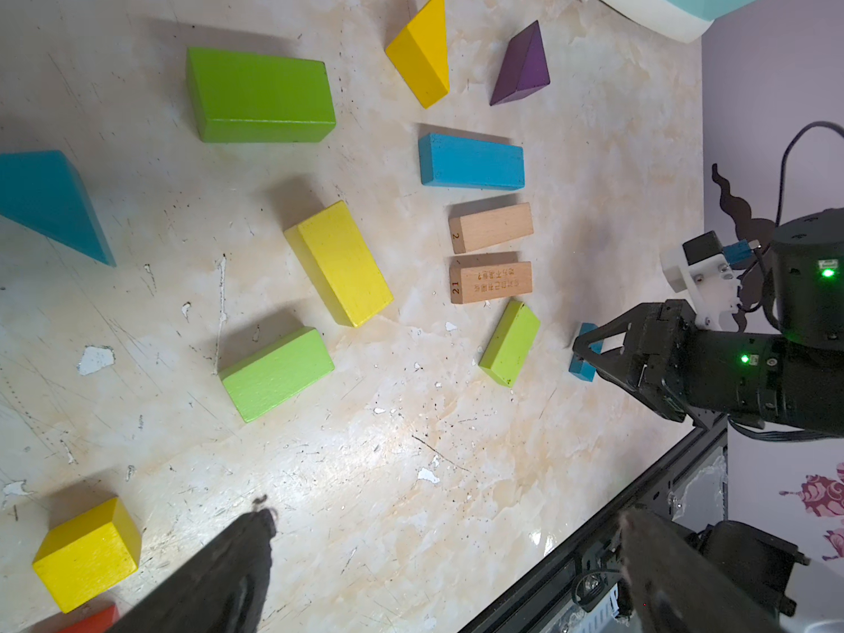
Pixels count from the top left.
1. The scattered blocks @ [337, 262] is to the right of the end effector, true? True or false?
false
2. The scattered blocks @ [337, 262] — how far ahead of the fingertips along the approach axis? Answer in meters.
Around 0.130 m to go.
